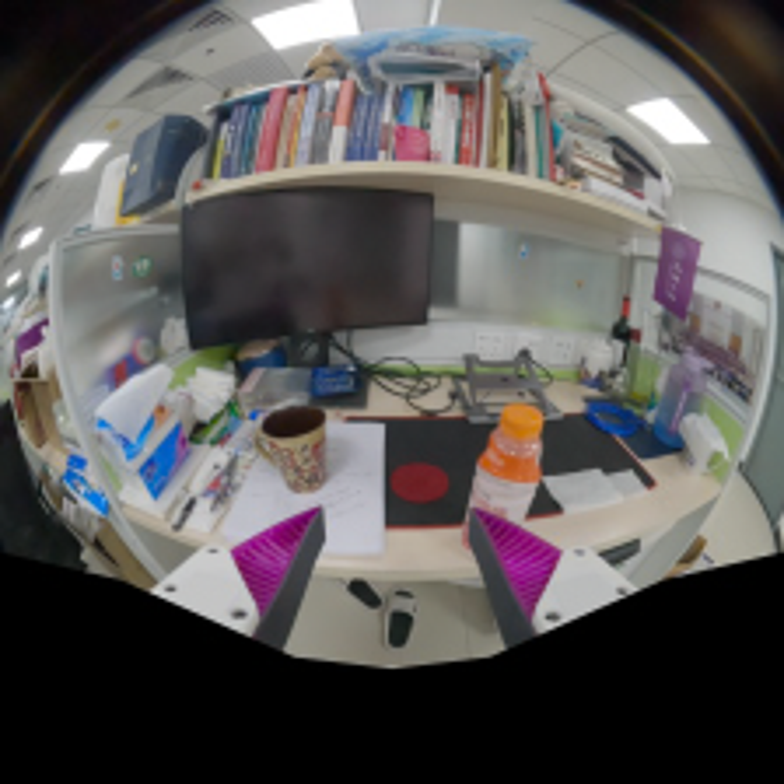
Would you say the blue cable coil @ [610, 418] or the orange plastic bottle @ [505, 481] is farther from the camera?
blue cable coil
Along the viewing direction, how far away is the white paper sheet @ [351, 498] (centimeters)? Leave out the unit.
40.6
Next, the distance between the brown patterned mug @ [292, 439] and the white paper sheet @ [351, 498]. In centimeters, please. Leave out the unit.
12.3
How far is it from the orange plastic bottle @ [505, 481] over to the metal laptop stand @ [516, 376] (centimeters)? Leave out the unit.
54.3
